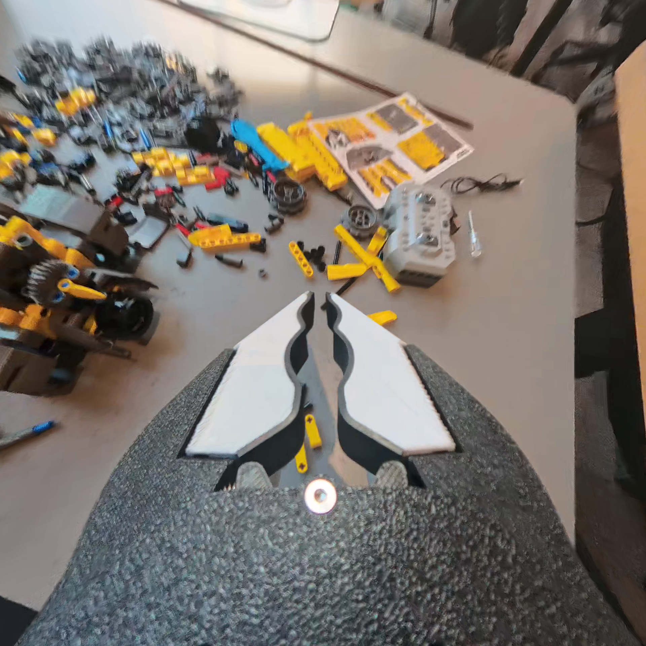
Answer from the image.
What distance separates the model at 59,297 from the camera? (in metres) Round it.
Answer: Approximately 0.16 metres.
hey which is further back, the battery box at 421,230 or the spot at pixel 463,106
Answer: Probably the spot at pixel 463,106.
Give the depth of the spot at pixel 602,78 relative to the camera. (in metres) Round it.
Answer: 1.48 metres, roughly.
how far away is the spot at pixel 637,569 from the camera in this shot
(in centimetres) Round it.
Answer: Somewhere near 81 centimetres.
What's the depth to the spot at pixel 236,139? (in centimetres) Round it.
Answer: The camera is 30 centimetres from the spot at pixel 236,139.
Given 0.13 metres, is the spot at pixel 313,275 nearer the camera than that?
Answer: no
